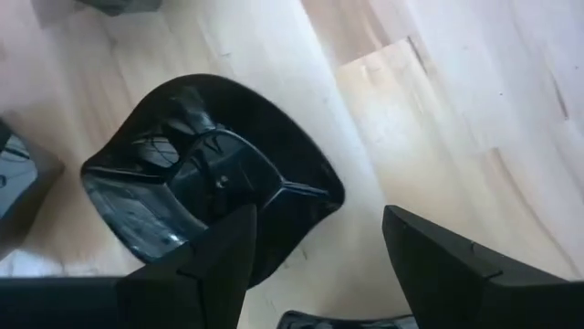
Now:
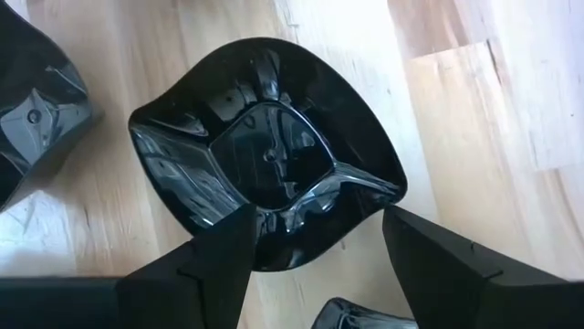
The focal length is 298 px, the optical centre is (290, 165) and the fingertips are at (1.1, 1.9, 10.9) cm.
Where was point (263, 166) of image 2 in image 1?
[218, 193]
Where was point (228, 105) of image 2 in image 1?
[171, 142]
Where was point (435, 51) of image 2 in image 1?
[361, 56]
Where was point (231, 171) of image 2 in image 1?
[188, 202]
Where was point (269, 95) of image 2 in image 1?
[205, 126]
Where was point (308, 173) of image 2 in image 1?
[261, 191]
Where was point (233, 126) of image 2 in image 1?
[181, 161]
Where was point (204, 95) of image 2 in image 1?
[146, 137]
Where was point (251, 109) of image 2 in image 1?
[195, 142]
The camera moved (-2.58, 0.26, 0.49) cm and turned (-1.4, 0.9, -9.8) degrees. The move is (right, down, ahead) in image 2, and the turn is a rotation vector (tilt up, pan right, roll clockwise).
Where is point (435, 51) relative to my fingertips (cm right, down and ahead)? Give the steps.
Same point in image 1: (361, 56)
Lens distortion: small
With the camera's turn undone = (361, 56) rotated by (1.4, -0.9, 9.8) degrees = (375, 62)
Disparity in x = 375 − 435 = -60 px
Pixels from centre = 375 − 290 = 85 px
Depth = (focal length × move right − pixels from centre × move ahead) / disparity = (298 × (-2.58) − 85 × 0.49) / (-60) = (-768.84 − 41.65) / (-60) = -810.49 / (-60) = 13.5 cm
Right of the camera = (x − centre x) × depth / focal length = (435 − 290) × 13.5 / 298 = 6.6 cm
Down from the camera = (y − centre y) × depth / focal length = (51 − 165) × 13.5 / 298 = -5.2 cm
From the fingertips = (right, down, depth) − fingertips = (6.6, -5.2, 13.5) − (1.1, 1.9, 10.9) = (5.5, -7.1, 2.6) cm
Is that point where the fingertips would close? no
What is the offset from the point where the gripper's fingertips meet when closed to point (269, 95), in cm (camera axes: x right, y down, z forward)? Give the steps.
Same point in image 1: (205, 126)
Lens distortion: small
With the camera's turn undone = (205, 126) rotated by (1.4, -0.9, 9.8) degrees = (208, 104)
Disparity in x = 208 − 269 = -61 px
Pixels from centre = 208 − 290 = -82 px
Depth = (focal length × move right − pixels from centre × move ahead) / disparity = (298 × (-2.58) − (-82) × 0.49) / (-61) = (-768.84 − (-40.18)) / (-61) = -728.66 / (-61) = 11.9 cm
Right of the camera = (x − centre x) × depth / focal length = (269 − 290) × 11.9 / 298 = -0.8 cm
Down from the camera = (y − centre y) × depth / focal length = (95 − 165) × 11.9 / 298 = -2.8 cm
From the fingertips = (right, down, depth) − fingertips = (-0.8, -2.8, 11.9) − (1.1, 1.9, 10.9) = (-1.9, -4.7, 1.0) cm
Is that point where the fingertips would close? no
